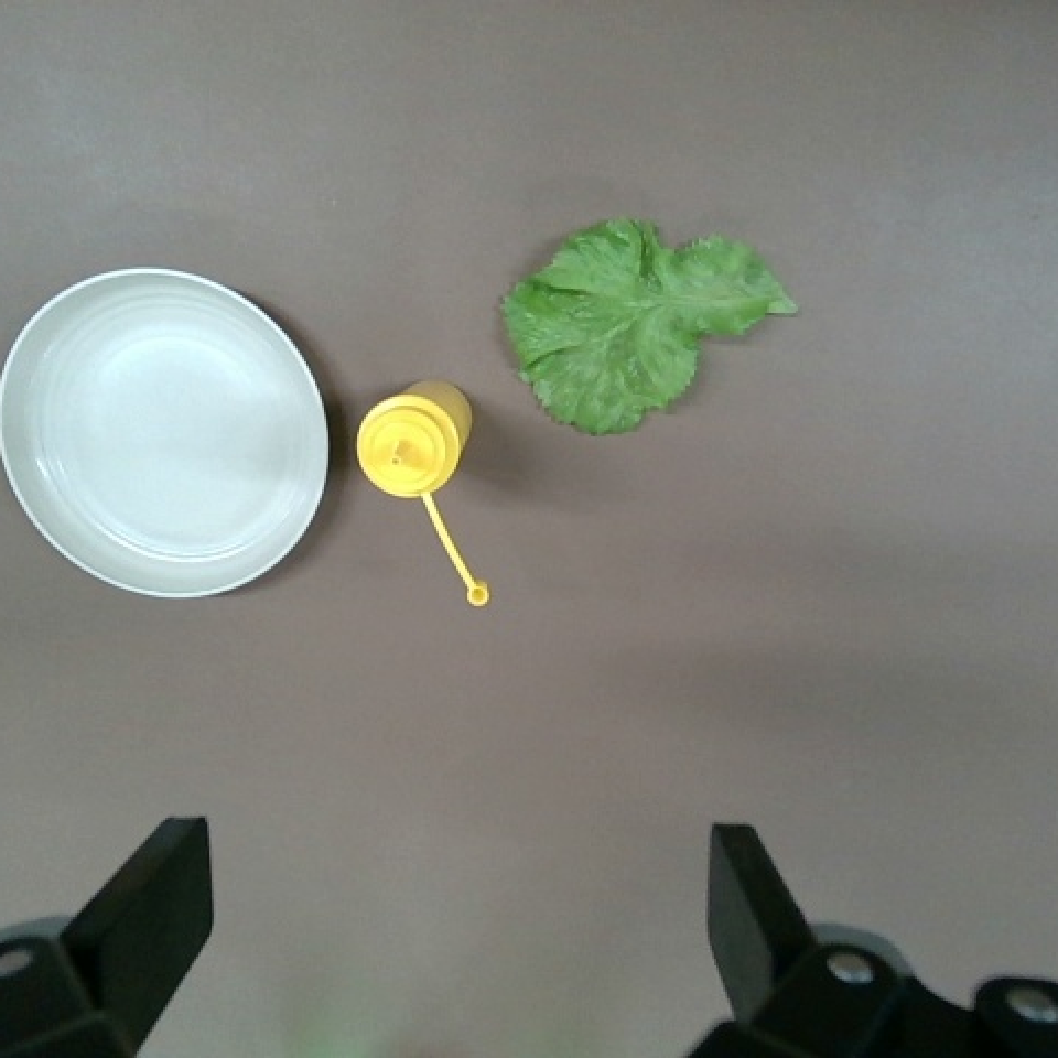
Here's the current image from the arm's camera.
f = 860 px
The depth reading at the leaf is 50.8 cm.
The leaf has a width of 14.3 cm.
